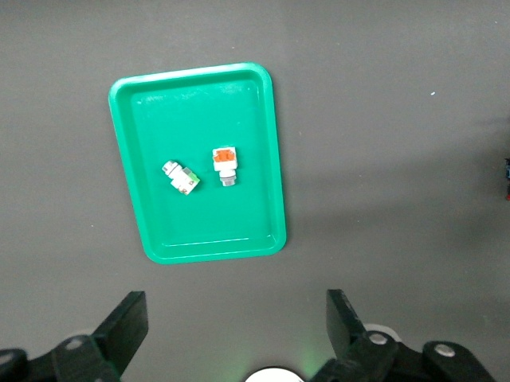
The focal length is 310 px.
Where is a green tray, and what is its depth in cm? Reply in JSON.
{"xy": [174, 115], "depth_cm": 52.4}
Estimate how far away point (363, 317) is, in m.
0.63
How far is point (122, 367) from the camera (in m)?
0.12
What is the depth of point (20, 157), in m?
0.55
